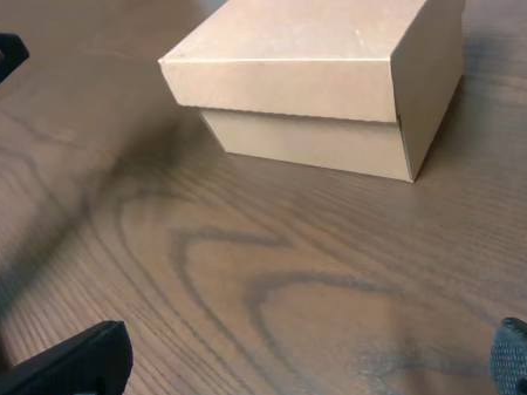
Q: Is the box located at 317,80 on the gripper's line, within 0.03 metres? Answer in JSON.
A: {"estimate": false}
